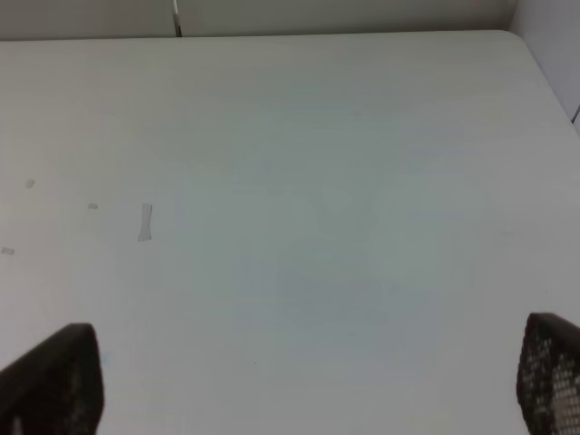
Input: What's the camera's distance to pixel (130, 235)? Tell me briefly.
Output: Roughly 45.9cm from the viewpoint.
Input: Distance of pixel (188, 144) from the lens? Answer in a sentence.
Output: Its depth is about 53.3cm.
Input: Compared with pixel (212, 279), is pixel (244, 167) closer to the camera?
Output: No.
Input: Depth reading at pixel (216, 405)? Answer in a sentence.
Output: It's roughly 37.1cm from the lens.
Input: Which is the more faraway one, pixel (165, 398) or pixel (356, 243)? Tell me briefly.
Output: Farther: pixel (356, 243)
